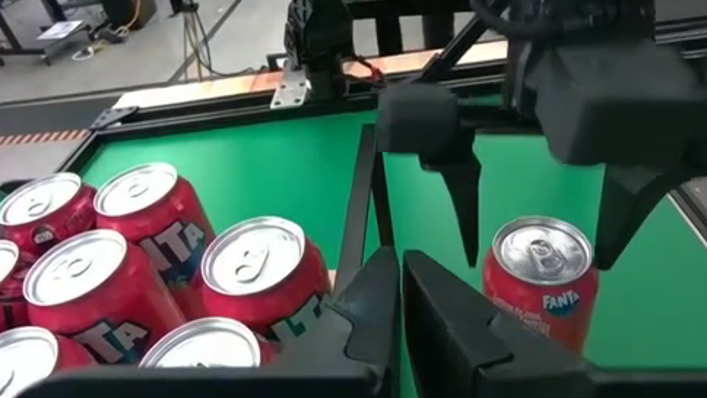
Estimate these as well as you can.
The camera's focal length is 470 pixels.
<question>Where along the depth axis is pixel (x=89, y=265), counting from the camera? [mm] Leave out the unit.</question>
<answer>256</answer>
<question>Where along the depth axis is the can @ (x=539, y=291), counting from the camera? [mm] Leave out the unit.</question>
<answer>255</answer>
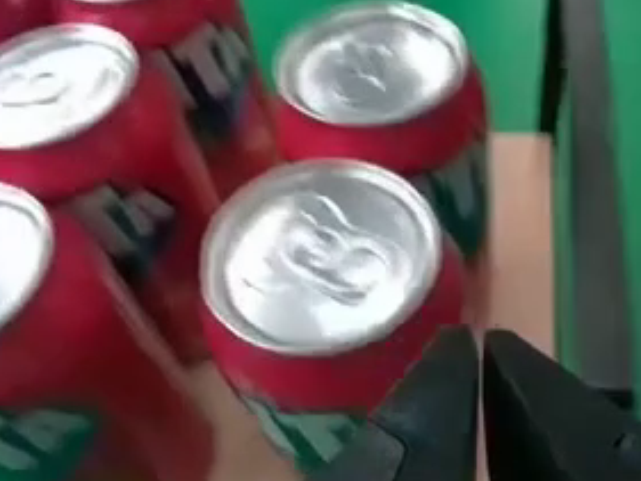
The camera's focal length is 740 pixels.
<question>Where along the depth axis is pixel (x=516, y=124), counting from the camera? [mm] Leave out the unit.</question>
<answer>409</answer>
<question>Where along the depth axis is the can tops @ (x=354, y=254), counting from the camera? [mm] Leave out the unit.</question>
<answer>165</answer>
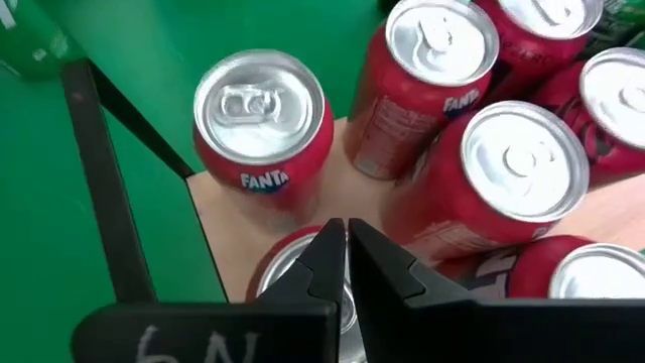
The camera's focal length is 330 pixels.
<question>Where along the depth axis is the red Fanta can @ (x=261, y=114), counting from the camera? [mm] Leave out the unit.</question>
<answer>136</answer>
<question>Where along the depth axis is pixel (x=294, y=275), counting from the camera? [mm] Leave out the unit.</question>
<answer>67</answer>
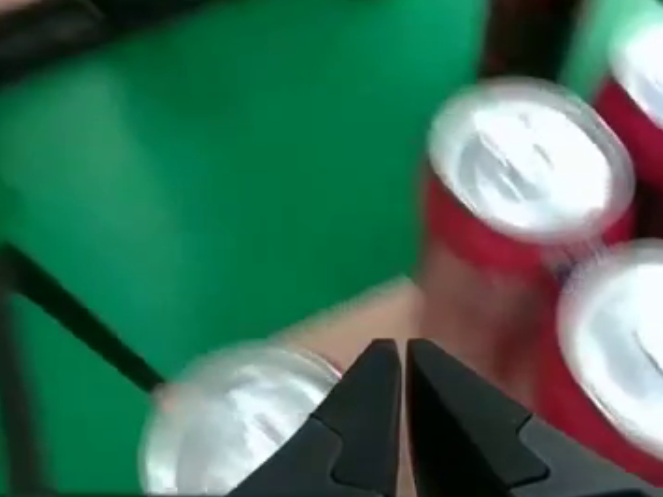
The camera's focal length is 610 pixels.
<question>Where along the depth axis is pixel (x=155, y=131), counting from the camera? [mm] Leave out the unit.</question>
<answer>422</answer>
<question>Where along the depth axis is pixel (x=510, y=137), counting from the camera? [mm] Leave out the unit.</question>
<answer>185</answer>
